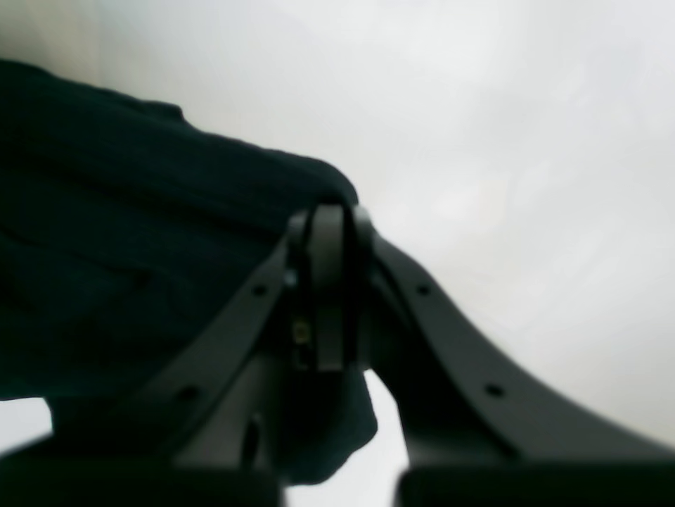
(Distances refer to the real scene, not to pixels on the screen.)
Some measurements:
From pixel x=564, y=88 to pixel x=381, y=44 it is 0.231 m.
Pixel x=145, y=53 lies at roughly 0.613 m from the camera.
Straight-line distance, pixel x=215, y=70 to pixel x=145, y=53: 0.124 m.
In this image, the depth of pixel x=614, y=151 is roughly 0.489 m.
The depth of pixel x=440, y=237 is 0.679 m.
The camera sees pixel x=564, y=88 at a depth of 0.460 m.
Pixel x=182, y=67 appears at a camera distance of 0.610 m.
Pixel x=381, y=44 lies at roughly 0.493 m from the camera.
